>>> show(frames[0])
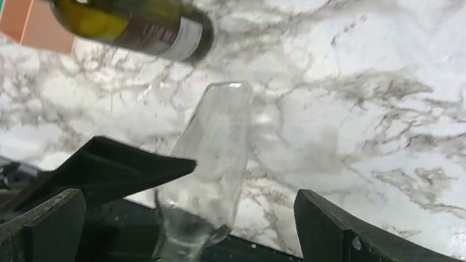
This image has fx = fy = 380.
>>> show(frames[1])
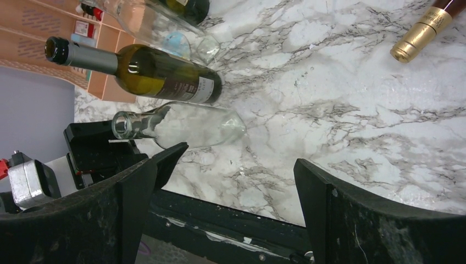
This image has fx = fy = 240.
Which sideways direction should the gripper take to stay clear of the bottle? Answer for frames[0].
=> right
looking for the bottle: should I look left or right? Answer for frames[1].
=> right
